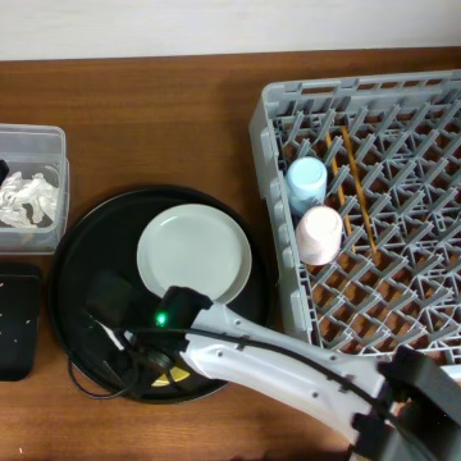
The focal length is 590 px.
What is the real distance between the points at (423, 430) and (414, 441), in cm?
1.1
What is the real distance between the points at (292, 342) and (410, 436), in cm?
11.5
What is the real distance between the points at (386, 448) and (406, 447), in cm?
1.9
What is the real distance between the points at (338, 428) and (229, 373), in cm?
11.0
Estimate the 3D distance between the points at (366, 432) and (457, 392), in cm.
8.5
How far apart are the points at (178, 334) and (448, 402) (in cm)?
23.2
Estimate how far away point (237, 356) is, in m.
0.516
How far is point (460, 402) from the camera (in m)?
0.447
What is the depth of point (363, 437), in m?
0.422
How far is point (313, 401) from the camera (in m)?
0.462
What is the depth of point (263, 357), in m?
0.502
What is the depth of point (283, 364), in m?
0.489
